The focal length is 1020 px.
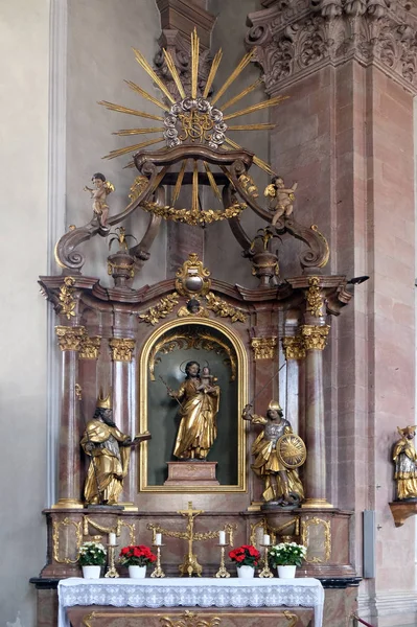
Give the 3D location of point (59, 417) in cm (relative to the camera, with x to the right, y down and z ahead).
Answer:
(-187, 130, 1277)

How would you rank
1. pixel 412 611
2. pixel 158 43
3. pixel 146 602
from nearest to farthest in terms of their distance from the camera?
pixel 146 602
pixel 412 611
pixel 158 43

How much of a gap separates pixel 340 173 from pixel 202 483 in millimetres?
4707

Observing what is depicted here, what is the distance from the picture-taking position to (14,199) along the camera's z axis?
13172mm

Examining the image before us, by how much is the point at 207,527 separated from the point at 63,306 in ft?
10.8

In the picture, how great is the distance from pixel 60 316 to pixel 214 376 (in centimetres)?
233

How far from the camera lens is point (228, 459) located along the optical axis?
13.3 m

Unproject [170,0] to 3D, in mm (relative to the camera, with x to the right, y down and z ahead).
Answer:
(-589, -4897, 15953)

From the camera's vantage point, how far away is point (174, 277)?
1449cm

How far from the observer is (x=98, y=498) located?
40.6 ft

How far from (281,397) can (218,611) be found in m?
2.97

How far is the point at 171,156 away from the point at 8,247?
2.40 metres

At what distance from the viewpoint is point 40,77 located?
44.8 ft

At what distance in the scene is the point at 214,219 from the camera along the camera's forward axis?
43.7ft

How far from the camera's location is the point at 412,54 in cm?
1495

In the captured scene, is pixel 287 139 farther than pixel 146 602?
Yes

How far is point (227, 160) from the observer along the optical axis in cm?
1323

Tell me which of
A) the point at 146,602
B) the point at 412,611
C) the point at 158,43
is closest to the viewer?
the point at 146,602

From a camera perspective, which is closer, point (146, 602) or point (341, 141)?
point (146, 602)

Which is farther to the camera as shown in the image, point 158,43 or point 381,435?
point 158,43

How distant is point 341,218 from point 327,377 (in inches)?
86.9

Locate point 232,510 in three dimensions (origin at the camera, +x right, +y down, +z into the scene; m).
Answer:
(0.30, 2.48, 12.86)

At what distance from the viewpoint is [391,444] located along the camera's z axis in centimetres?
1362
